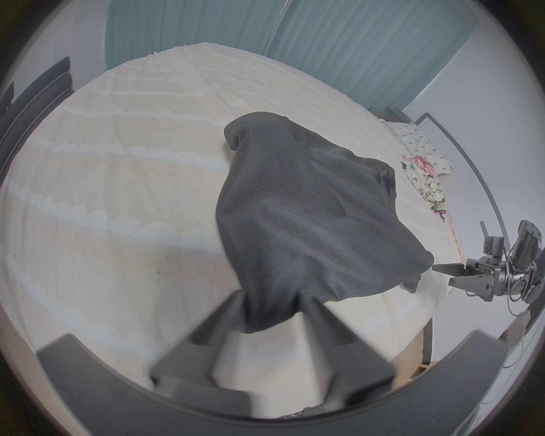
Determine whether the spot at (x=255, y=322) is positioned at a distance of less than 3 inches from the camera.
Nope
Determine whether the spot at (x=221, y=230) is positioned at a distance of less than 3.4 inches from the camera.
Nope
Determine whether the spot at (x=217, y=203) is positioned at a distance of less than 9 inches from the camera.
Yep
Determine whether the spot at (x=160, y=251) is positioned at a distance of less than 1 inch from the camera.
Nope
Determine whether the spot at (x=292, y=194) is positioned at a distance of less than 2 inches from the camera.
Nope
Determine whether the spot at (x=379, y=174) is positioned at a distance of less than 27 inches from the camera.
Yep
